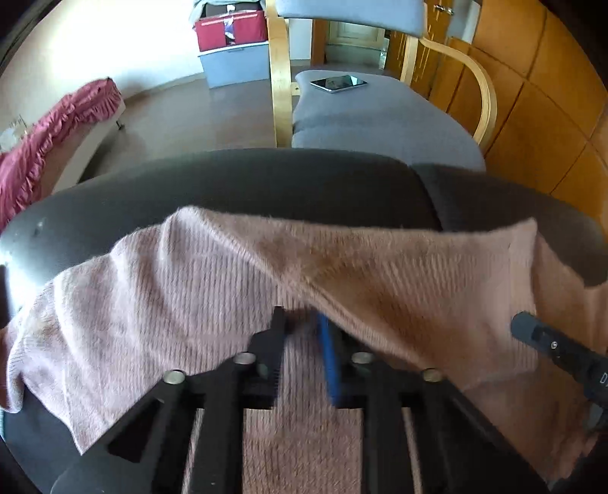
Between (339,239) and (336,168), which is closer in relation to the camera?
(339,239)

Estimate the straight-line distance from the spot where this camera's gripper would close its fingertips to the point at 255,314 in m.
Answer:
0.026

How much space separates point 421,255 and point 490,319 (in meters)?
0.081

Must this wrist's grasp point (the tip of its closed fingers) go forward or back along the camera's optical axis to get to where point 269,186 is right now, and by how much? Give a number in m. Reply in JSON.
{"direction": "forward", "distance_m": 0.061}

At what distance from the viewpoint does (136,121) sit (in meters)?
1.277

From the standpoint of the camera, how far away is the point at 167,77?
1.459 metres

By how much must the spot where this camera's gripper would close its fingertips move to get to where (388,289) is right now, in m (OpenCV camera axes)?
(0.055, -0.012, 0.006)

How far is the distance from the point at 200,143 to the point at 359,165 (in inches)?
45.70

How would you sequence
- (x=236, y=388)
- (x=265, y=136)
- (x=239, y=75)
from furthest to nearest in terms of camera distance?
(x=239, y=75) → (x=265, y=136) → (x=236, y=388)

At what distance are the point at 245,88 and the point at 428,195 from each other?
5.836 ft

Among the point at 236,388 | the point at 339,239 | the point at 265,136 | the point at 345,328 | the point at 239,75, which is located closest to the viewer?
the point at 236,388

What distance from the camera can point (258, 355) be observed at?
0.266 ft

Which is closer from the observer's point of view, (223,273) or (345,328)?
(345,328)

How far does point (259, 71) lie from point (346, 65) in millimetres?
1061

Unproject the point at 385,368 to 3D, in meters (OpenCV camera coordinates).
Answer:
(0.031, 0.041, 0.073)

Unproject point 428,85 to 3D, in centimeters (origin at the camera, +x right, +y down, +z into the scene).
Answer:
(91.2, -119.4, 115.2)

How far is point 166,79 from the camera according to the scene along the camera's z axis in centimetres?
147.2

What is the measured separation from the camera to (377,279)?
0.140m

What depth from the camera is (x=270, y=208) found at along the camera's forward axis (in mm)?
182

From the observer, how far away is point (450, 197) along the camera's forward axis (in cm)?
20.2

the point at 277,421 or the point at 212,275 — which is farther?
the point at 212,275

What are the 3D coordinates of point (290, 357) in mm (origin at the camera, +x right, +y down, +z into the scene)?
(-5, 57, 118)

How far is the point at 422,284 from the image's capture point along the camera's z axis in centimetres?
14.1

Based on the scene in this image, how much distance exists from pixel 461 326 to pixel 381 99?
0.569m

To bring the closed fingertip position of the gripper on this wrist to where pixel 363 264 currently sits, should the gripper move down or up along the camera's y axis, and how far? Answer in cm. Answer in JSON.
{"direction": "up", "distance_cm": 2.7}

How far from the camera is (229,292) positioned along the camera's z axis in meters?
0.137

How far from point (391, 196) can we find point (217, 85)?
194.0cm
